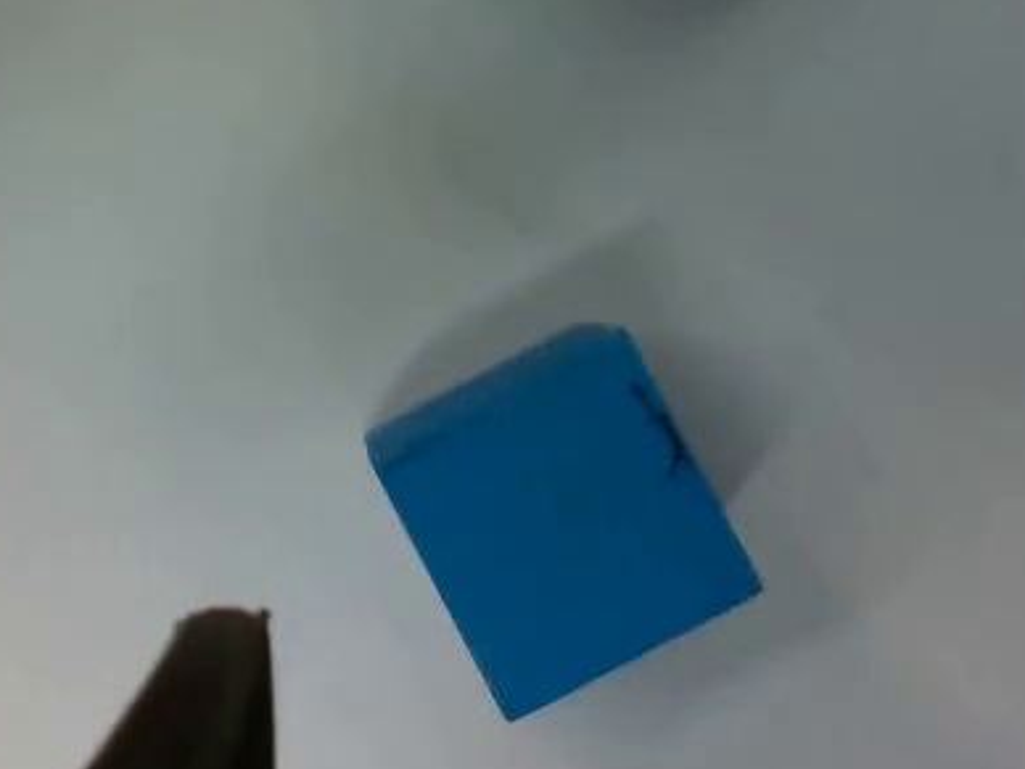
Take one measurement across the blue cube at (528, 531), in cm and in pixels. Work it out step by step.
Real span ~ 4.8 cm
Endpoints: (433, 581), (686, 449)
Span in pixels = sqrt((686 - 433)**2 + (581 - 449)**2) = 285 px
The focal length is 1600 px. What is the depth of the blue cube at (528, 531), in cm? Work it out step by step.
Distance from the camera = focal length * real span / span in pixels = 1600 * 4.8 / 285 = 26.9 cm
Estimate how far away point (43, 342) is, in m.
0.31
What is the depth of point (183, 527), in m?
0.31
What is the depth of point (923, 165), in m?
0.32
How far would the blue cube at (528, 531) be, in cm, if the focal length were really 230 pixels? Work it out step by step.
Distance from the camera = focal length * real span / span in pixels = 230 * 4.8 / 285 = 3.9 cm
